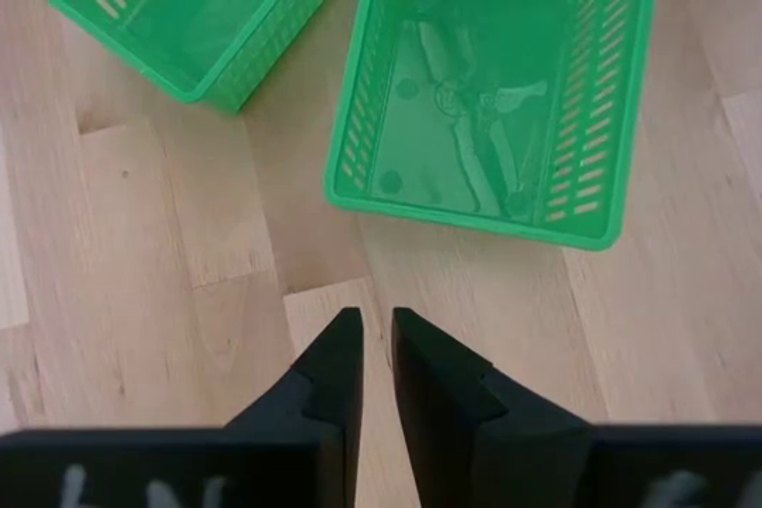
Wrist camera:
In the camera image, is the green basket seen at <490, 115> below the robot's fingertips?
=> No
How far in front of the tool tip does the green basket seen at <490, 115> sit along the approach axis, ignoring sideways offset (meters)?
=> 0.147 meters
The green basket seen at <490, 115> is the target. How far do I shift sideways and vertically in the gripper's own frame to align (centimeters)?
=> Right: 6.6 centimeters, then up: 4.0 centimeters
